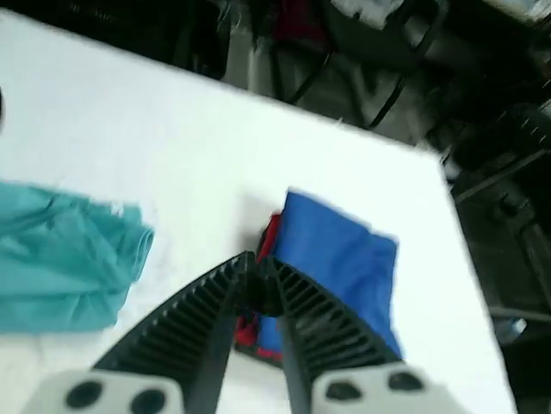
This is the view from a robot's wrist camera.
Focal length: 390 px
So how far away from us is the red shirt at pixel (269, 237) in this picture? Reply in plain English. Answer: I'd estimate 16.6 inches.
How far is the folded blue shirt at pixel (340, 260) from me, looking through this camera? Reply in plain English. Answer: About 16.3 inches from the camera.
Distance of point (523, 339) from the lens? Reply in plain English. Answer: Point (523, 339) sits about 66.2 inches away.
Depth to point (169, 116), please. Reply in plain English. Answer: Somewhere near 19.1 inches.
the depth at point (349, 314)? Reply in plain English. Answer: About 3.9 inches from the camera.
How far off is point (448, 90) from whoever took this picture? Reply in plain English. Answer: About 86.2 inches from the camera.
